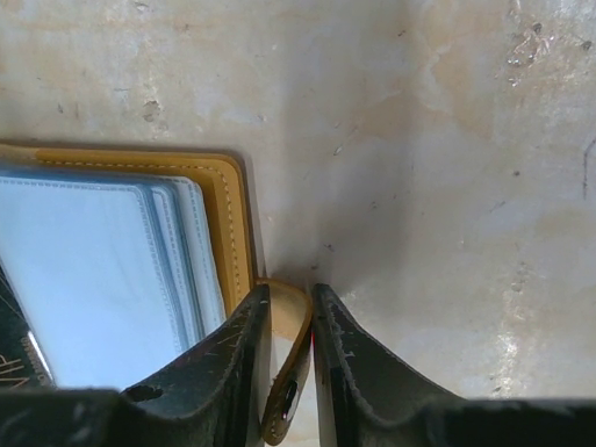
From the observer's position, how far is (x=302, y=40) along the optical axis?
0.112 meters

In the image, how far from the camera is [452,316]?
0.144 meters

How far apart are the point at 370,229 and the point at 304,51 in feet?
0.160

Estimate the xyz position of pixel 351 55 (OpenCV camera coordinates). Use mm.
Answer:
(12, -38, 112)

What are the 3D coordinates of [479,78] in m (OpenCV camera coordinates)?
(0.039, -0.032, 0.108)

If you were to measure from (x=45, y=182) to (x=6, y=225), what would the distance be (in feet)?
0.079

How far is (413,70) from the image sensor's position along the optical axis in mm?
111

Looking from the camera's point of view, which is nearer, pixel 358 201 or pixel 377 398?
pixel 377 398

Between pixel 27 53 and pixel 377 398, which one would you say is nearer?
pixel 377 398

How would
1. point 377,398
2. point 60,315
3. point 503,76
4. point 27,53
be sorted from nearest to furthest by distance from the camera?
point 377,398 → point 503,76 → point 27,53 → point 60,315

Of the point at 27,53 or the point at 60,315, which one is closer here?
the point at 27,53

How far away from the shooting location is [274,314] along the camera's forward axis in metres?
0.153

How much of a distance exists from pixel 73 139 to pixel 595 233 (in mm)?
139

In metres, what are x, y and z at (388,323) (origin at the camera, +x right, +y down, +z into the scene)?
(0.027, 0.030, 0.151)

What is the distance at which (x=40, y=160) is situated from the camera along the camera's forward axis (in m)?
0.141

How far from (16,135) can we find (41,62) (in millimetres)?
26

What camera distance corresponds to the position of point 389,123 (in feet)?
0.387

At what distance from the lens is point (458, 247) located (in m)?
0.132

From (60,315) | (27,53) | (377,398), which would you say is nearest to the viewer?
(377,398)

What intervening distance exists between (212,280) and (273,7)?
7.3 centimetres

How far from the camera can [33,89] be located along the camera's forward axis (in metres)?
0.134

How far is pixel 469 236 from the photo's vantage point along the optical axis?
0.424 ft

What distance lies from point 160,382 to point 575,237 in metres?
0.103
